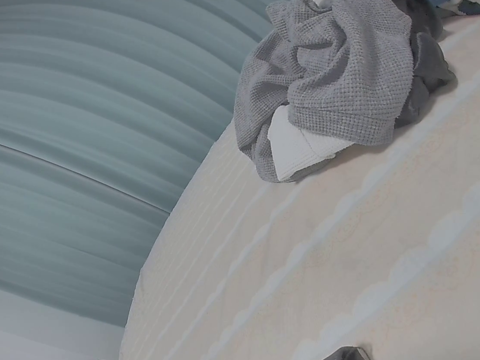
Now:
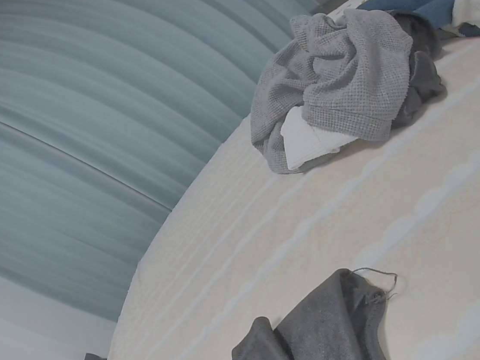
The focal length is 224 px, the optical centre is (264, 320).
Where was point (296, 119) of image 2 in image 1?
[283, 121]
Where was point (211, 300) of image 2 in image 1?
[207, 326]
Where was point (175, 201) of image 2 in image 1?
[172, 204]
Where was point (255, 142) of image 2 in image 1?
[242, 147]
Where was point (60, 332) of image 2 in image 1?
[70, 341]
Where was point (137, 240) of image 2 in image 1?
[138, 246]
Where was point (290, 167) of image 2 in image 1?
[281, 177]
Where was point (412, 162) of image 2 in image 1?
[423, 174]
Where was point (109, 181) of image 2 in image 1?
[105, 189]
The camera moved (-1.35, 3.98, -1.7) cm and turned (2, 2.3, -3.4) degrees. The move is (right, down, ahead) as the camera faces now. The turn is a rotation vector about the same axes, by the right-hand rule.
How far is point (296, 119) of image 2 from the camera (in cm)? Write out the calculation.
In image 1: (283, 121)
Lens distortion: too large to triangulate
Depth by eye ≈ 20.0 cm
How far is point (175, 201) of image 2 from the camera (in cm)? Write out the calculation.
In image 1: (172, 204)
Lens distortion: too large to triangulate
Depth by eye ≈ 138.6 cm
